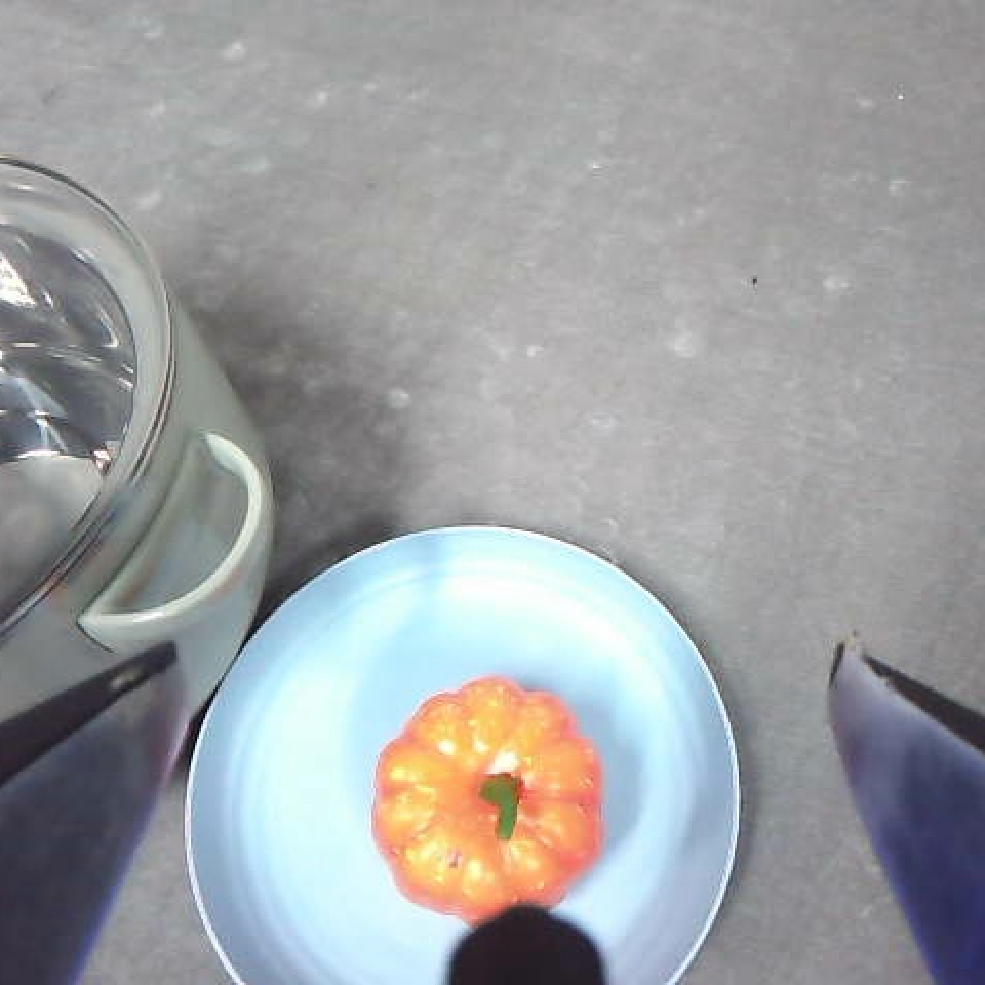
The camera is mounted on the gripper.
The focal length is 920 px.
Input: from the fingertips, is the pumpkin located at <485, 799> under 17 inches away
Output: Yep.
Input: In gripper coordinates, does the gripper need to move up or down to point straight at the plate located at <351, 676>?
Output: Down.
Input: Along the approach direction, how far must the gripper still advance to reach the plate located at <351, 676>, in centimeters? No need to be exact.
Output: 21 centimeters.
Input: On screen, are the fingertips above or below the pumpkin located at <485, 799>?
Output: Above.
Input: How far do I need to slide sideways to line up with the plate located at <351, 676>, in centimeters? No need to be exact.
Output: Left by 7 centimeters.
